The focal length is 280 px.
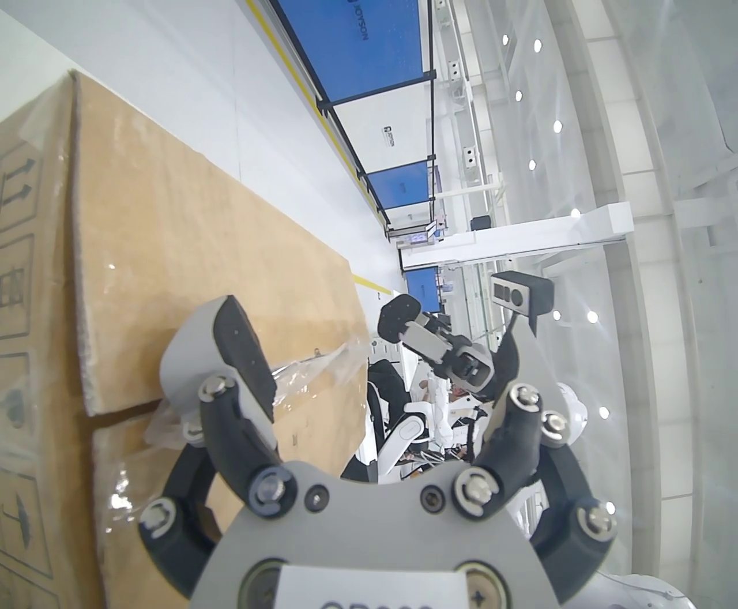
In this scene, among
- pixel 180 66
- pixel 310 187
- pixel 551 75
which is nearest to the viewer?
pixel 180 66

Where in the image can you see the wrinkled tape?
(323, 368)

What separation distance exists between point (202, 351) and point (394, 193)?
4660 mm

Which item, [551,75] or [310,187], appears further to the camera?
[551,75]

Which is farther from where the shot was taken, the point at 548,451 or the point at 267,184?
the point at 267,184

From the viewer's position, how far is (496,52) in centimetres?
587.0

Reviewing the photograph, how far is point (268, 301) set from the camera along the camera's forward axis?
183 millimetres

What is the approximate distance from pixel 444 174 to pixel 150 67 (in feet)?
19.241

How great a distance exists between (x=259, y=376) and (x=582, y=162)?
6474 millimetres

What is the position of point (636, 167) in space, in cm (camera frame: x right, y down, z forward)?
(415.1, -219.1, 409.8)

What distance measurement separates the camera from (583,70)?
4458 millimetres

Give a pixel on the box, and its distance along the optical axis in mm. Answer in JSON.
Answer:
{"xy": [172, 230], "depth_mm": 115}

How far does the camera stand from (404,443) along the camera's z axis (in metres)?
1.850

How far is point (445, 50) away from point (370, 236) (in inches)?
165.47

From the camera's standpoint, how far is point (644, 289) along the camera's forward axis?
13.455 feet

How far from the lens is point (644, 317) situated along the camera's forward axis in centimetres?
413.9

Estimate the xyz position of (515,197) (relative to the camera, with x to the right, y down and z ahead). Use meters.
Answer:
(3.198, -2.479, 6.332)

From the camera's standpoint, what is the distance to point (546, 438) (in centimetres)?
7.2

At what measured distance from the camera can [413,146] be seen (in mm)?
3301
